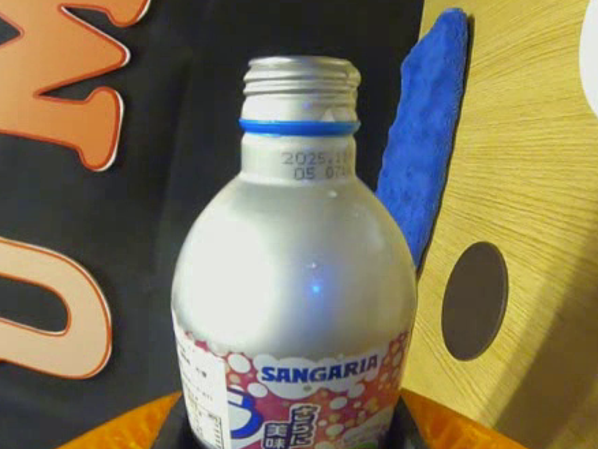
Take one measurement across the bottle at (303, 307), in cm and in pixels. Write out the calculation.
Real span ≈ 5.6 cm
Endpoints: (174, 281), (409, 330)
Span in the image = √((409 - 174)² + (330 - 281)²) = 240 px
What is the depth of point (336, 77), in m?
0.09
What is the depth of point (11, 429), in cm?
63.1
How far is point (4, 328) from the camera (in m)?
0.59
